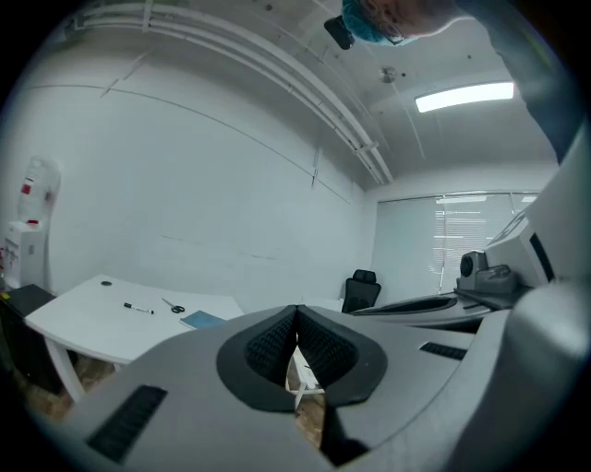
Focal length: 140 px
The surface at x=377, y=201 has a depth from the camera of 2.38m.
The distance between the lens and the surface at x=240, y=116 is 1.07m.
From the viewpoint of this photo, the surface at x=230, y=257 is 1.10m away.
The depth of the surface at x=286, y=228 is 1.46m.
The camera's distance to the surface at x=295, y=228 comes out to 1.53m.
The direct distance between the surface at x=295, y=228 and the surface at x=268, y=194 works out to 0.46m.
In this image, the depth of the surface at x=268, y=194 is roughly 1.31m.
